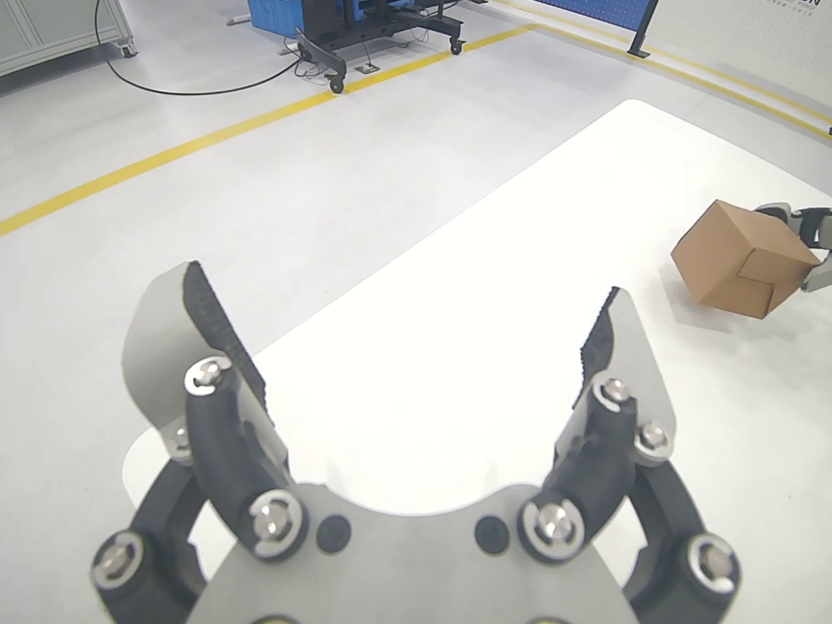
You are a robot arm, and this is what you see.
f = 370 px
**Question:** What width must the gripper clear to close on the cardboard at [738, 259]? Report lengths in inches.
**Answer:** Close to 4.4 inches.

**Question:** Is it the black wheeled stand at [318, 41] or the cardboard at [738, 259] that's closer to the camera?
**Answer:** The closer one is the cardboard.

